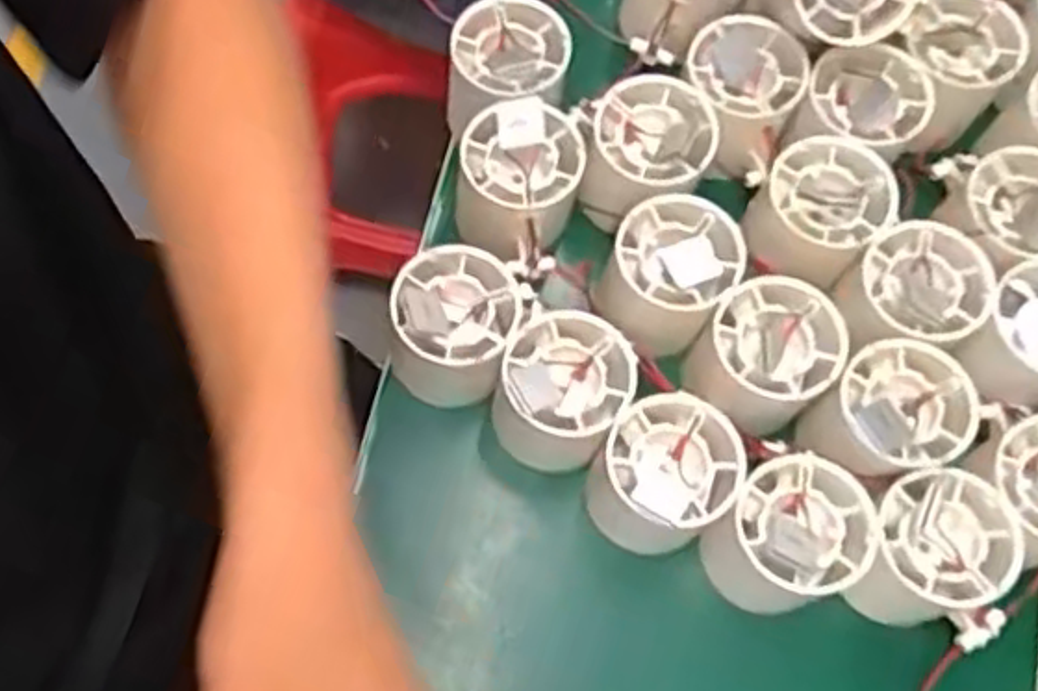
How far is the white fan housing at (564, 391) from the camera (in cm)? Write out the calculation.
Edges: (561, 309), (561, 474)
True size ~ 7.1 cm
Size in the image = 474 - 309 = 165 px
Focal length ~ 1040 px
Distance = focal length * true size / size in the image = 1040 * 7.1 / 165 = 44.8 cm
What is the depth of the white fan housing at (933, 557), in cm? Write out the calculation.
Edges: (844, 591), (1009, 591)
True size ~ 6.7 cm
Size in the image = 1009 - 844 = 165 px
Distance = focal length * true size / size in the image = 1040 * 6.7 / 165 = 42.2 cm
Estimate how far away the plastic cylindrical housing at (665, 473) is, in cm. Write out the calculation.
Edges: (666, 392), (666, 554)
True size ~ 6.7 cm
Size in the image = 554 - 392 = 162 px
Distance = focal length * true size / size in the image = 1040 * 6.7 / 162 = 43.0 cm
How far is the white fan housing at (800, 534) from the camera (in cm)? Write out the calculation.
Edges: (700, 537), (879, 535)
True size ~ 7.3 cm
Size in the image = sqrt((879 - 700)**2 + (537 - 535)**2) = 179 px
Distance = focal length * true size / size in the image = 1040 * 7.3 / 179 = 42.4 cm
